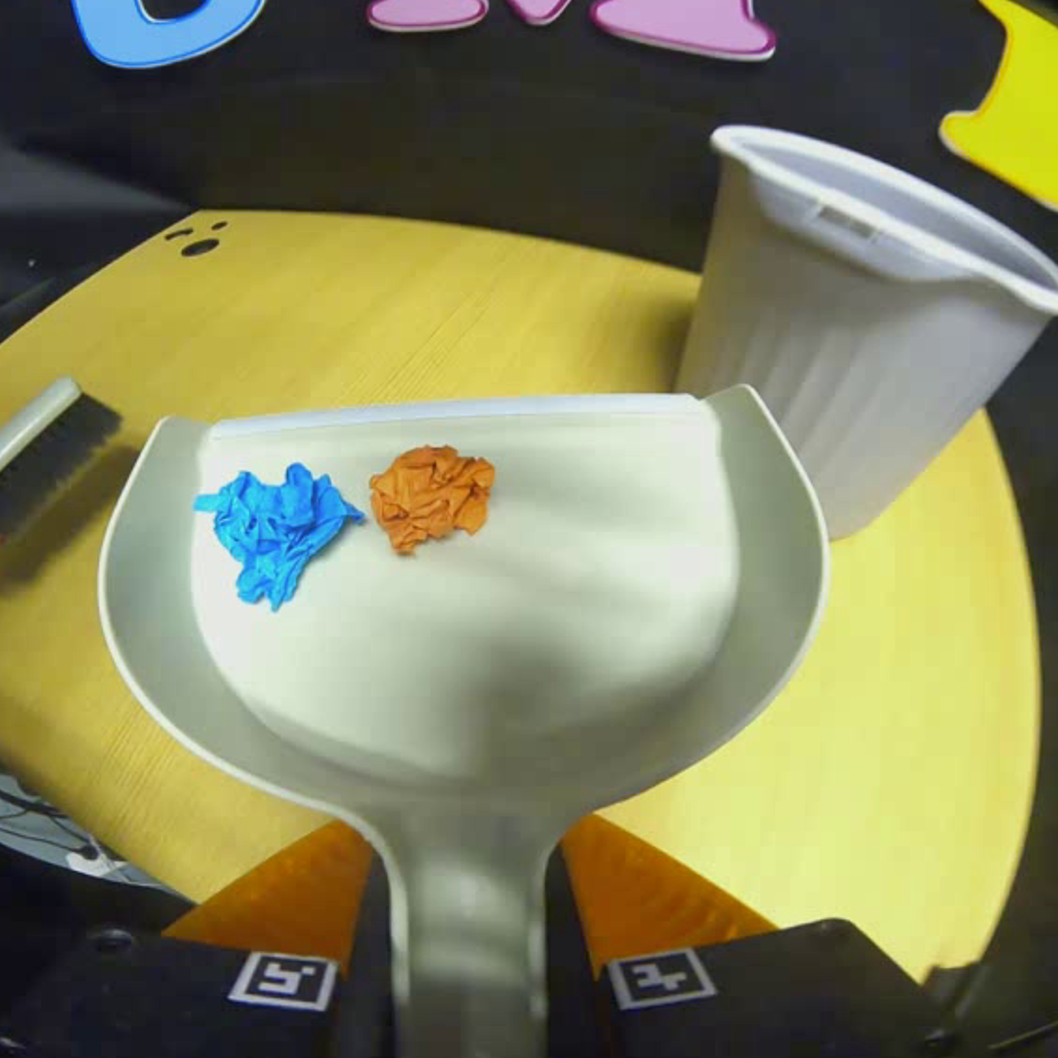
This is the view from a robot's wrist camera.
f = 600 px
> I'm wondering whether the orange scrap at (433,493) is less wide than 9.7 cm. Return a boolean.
true
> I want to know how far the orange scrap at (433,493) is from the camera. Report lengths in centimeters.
approx. 18.3 cm
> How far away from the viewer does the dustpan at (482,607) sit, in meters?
approx. 0.171 m
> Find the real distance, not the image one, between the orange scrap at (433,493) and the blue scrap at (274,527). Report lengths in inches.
approx. 2.0 in
